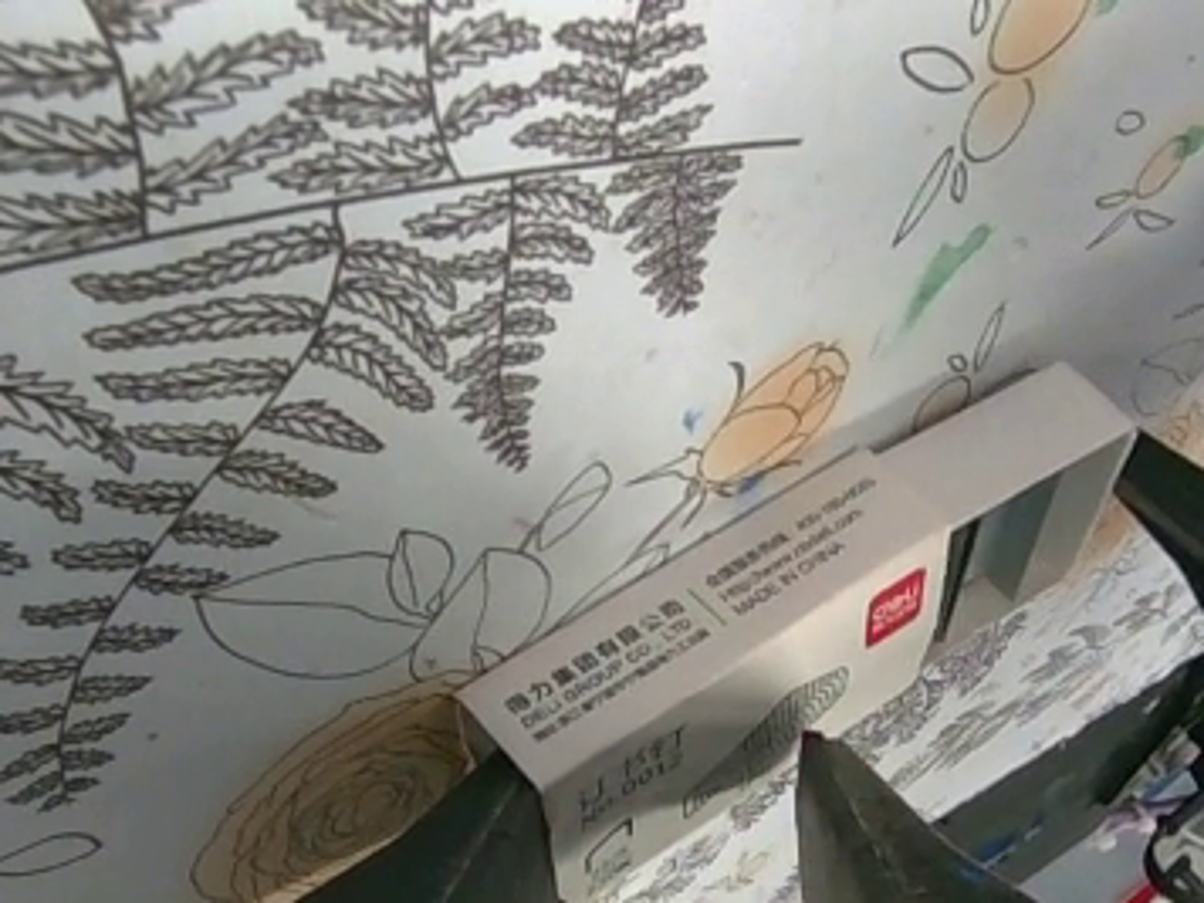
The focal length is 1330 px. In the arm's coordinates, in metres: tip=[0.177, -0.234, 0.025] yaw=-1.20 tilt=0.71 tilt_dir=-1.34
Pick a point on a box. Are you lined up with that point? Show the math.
Box: at (644, 715)
Where the gripper would land if lowered vertically: (678, 761)
Gap right in the image ≈ -0.006 m
Gap up in the image ≈ 0.021 m
Image right, in the arm's axes = (cos(yaw), sin(yaw)) = (cos(-1.20), sin(-1.20)) = (0.362, -0.932)
Image up, in the arm's axes = (-sin(yaw), cos(yaw)) = (0.932, 0.362)
Move = gap right × image right + gap up × image up = -0.006 × (0.362, -0.932) + 0.021 × (0.932, 0.362) = (0.017, 0.013) m
New position = tip + move = (0.177, -0.234) + (0.017, 0.013) = (0.194, -0.221) m
Length of the move = √(0.017² + 0.013²) = 0.021 m
Lined up (within 0.02 m)? 0.021 ≥ 0.02, so no
